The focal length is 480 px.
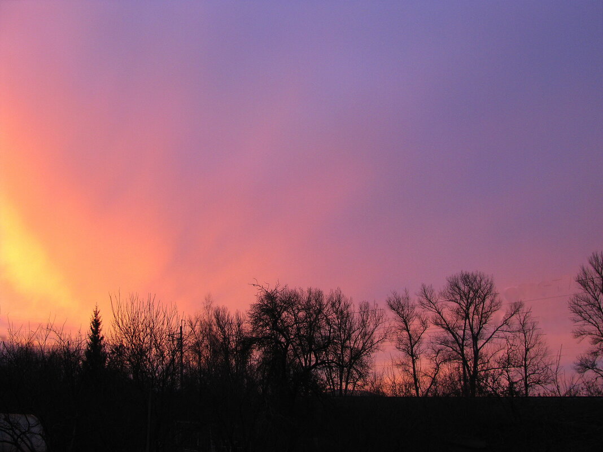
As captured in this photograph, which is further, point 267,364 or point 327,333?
point 327,333

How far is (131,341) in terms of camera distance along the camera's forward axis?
67.1 ft

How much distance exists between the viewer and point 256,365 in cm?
3084

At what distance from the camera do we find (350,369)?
3616cm

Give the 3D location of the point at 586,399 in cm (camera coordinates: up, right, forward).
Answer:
(-1166, 1915, 3238)

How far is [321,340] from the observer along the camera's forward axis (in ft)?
112

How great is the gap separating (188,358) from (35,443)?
7.83m

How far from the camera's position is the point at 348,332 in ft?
169

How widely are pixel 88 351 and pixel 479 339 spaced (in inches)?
1560

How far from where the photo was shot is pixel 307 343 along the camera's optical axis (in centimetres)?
3303

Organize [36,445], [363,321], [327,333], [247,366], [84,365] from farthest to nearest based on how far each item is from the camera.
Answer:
1. [363,321]
2. [327,333]
3. [247,366]
4. [84,365]
5. [36,445]

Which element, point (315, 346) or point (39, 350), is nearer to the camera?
point (39, 350)

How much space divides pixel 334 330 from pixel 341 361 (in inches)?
206

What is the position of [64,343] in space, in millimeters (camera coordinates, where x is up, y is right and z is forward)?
(-5587, -11268, 22906)

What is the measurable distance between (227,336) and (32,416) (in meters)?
16.1

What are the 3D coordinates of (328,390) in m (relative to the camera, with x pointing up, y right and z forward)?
(-11.62, 1.90, 34.06)

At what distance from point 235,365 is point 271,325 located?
4.90 meters

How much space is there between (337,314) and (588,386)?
24798mm

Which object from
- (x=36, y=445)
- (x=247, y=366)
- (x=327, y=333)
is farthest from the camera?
(x=327, y=333)

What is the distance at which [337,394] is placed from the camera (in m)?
43.0

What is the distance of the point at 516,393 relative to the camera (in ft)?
106

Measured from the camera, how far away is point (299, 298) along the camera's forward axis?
1458 inches

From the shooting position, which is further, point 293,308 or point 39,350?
point 293,308
